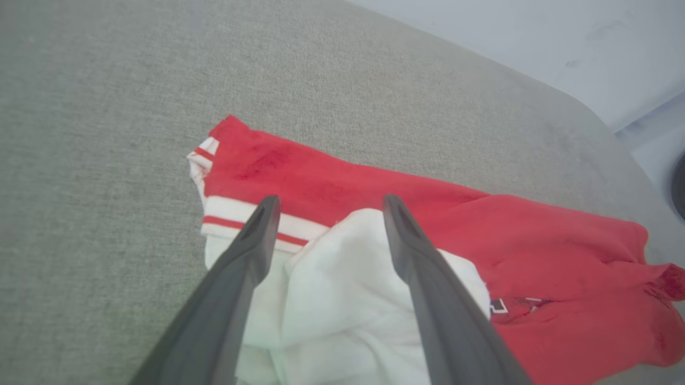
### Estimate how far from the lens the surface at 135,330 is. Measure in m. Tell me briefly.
It's about 0.110 meters away.

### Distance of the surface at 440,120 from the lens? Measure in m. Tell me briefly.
Its depth is about 0.262 meters.

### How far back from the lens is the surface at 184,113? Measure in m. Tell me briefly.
I'd say 0.164 meters.

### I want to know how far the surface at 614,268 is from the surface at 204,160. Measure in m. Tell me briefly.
It comes to 0.362 meters.

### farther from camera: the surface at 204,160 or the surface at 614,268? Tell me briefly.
The farther one is the surface at 614,268.

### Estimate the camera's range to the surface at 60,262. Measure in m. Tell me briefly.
About 0.109 meters from the camera.

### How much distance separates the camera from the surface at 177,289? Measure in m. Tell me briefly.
It's roughly 0.122 meters from the lens.

